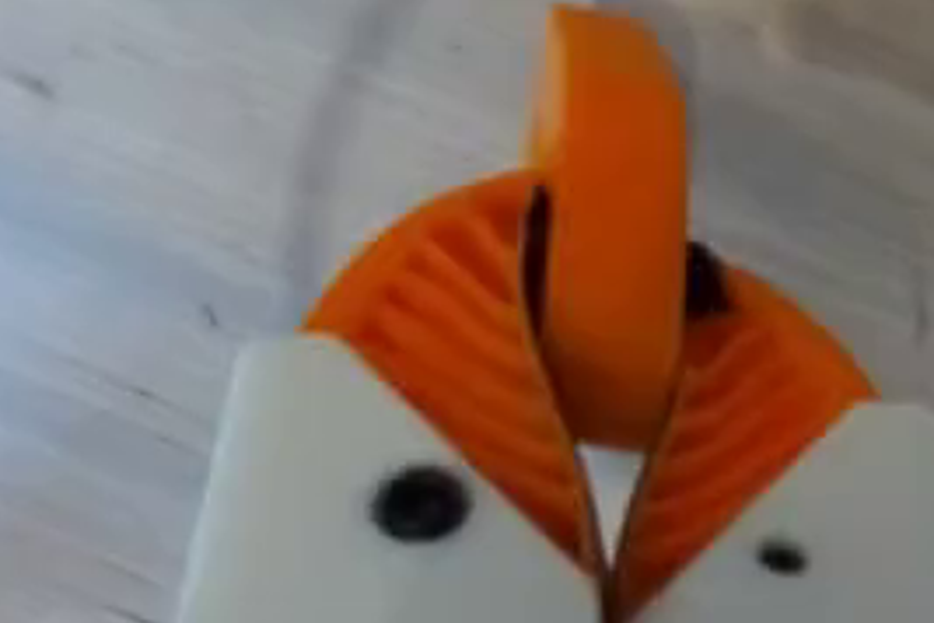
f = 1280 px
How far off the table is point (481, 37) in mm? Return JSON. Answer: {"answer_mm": 0}
